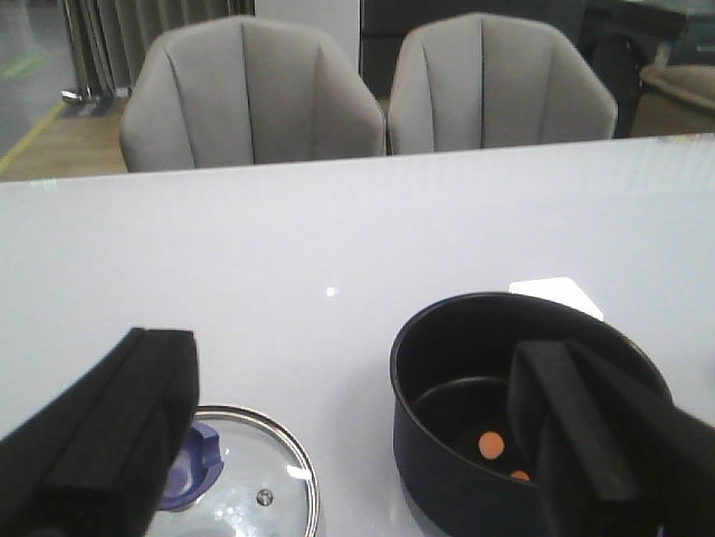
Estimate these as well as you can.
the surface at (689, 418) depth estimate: 0.077 metres
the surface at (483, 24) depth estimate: 1.174 metres
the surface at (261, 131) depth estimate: 1.117 metres
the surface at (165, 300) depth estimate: 0.557 metres
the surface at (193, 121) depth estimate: 1.050 metres
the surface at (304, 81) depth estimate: 1.081 metres
